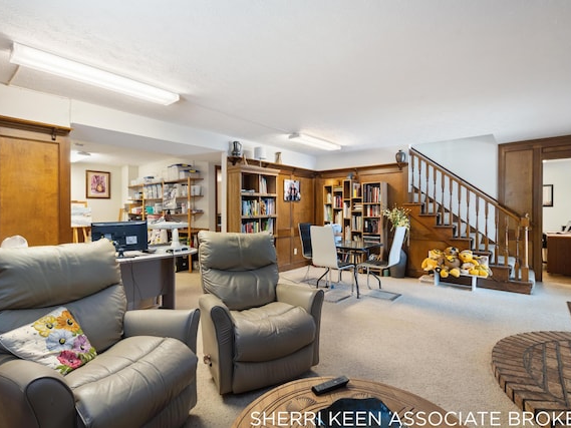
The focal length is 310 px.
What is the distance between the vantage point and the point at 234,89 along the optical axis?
314cm

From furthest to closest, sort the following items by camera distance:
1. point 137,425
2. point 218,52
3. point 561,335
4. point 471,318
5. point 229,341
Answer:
point 471,318 → point 561,335 → point 218,52 → point 229,341 → point 137,425

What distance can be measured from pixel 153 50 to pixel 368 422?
105 inches

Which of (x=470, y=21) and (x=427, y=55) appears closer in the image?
(x=470, y=21)

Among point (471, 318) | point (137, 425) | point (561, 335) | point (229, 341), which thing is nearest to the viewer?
point (137, 425)

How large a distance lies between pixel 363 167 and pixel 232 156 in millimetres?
2696

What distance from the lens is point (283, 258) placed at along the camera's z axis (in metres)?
6.16

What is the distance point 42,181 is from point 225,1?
8.56 feet

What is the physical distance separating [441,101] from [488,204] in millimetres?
2769

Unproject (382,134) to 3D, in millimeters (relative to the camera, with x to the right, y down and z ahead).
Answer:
(1540, -1258, 5020)

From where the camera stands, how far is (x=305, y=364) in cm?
222

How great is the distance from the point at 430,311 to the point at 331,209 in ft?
10.4

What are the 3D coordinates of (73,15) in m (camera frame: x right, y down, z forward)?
(-1.32, -1.23, 1.90)

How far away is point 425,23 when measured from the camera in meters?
2.06

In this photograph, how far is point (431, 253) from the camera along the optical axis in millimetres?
5131

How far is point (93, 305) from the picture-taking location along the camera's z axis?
6.16 ft

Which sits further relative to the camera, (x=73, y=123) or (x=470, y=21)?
(x=73, y=123)

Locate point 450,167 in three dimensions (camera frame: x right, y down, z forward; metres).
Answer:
(3.19, -0.89, 6.17)

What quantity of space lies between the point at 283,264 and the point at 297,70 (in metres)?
4.10

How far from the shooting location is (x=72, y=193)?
278 inches

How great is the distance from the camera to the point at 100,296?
1.95 meters

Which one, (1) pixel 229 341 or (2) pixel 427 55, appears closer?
(1) pixel 229 341

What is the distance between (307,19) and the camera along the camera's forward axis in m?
1.99
